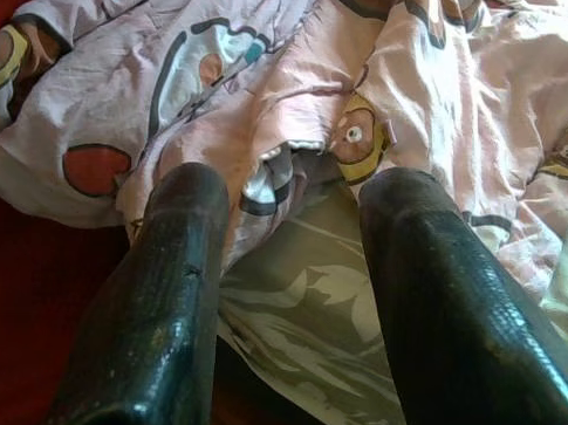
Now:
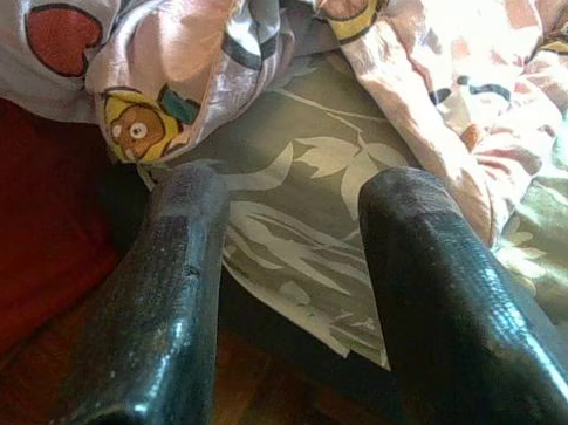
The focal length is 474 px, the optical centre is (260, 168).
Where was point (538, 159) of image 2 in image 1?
[538, 293]
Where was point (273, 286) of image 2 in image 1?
[291, 382]
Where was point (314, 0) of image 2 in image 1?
[324, 141]
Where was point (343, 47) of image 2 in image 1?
[352, 187]
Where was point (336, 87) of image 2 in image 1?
[346, 215]
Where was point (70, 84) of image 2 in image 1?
[102, 203]
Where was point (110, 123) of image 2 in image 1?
hidden
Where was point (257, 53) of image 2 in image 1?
[271, 200]
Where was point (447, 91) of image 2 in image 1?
hidden
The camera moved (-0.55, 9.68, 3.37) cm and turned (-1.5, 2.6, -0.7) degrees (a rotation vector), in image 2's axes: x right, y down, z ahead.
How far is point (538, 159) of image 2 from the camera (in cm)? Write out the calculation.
Match in image 1: (538, 293)
Lens distortion: small
Corrected for the turn = (538, 293) rotated by (1.5, -2.6, 0.7) degrees = (507, 280)
Parallax in y = 280 - 159 = 121 px
Pixels from centre = 280 - 168 = 112 px
Depth = (focal length * move down - pixels from centre * move ahead) / parallax = (474 * 9.68 - 112 * 3.37) / 121 = (4588.32 - 377.44) / 121 = 4210.88 / 121 = 34.8 cm
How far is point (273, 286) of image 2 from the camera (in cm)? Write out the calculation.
Match in image 1: (291, 382)
Lens distortion: small
Corrected for the turn = (291, 382) rotated by (1.5, -2.6, 0.7) degrees = (267, 367)
Parallax in y = 367 - 286 = 81 px
Pixels from centre = 367 - 168 = 199 px
Depth = (focal length * move down - pixels from centre * move ahead) / parallax = (474 * 9.68 - 199 * 3.37) / 81 = (4588.32 - 670.63) / 81 = 3917.69 / 81 = 48.4 cm
